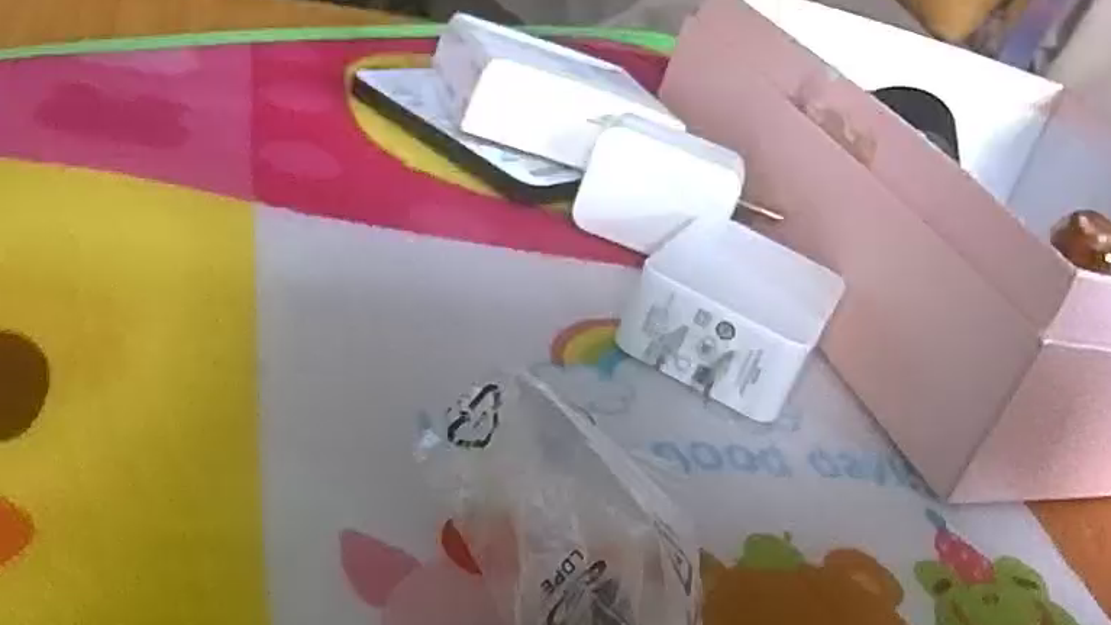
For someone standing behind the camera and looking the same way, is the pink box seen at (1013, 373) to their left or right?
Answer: right
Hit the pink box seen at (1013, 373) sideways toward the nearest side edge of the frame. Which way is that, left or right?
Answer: right
